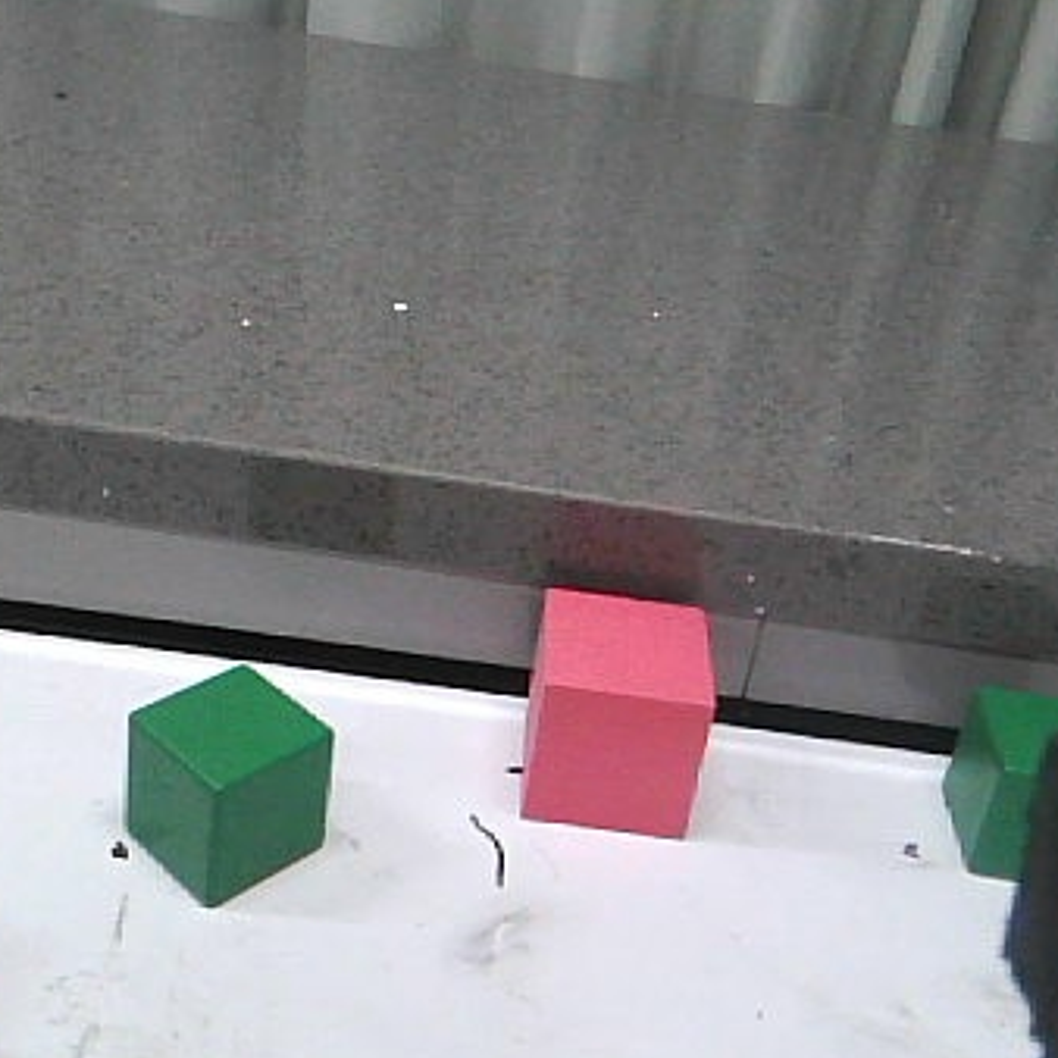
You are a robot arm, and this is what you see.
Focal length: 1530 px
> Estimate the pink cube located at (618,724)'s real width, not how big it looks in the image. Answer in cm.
It measures about 6.2 cm.
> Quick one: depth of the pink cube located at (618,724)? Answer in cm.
52.3 cm or so.
